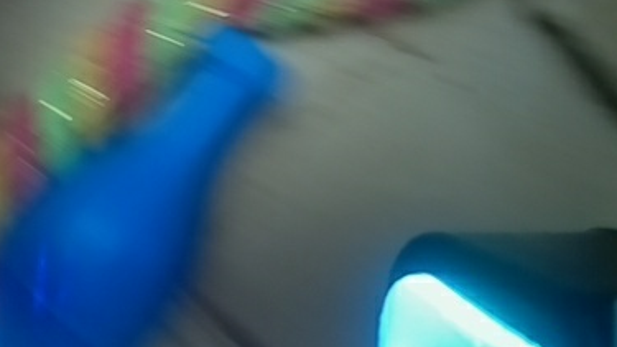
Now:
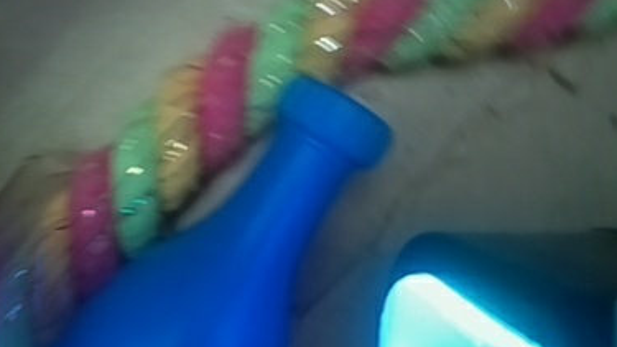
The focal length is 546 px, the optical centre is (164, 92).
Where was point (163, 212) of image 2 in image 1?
[83, 147]
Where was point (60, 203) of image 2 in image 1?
out of view
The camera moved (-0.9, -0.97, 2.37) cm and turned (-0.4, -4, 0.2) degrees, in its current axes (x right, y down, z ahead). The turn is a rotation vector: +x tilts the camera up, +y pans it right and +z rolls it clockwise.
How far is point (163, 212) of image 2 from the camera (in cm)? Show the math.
In image 1: (83, 147)
Lens distortion: small
With the camera's turn undone = (83, 147) rotated by (0.4, 4, -0.2) degrees = (122, 143)
Parallax in y = 143 - 212 = -69 px
Pixels from centre = 143 - 92 = 51 px
Depth = (focal length * move down - pixels from centre * move ahead) / parallax = (546 * (-0.97) - 51 * 2.37) / (-69) = (-529.62 - 120.87) / (-69) = -650.49 / (-69) = 9.4 cm
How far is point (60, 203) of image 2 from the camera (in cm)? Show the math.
In image 1: out of view, so can't triangulate
Depth ~ 9.7 cm
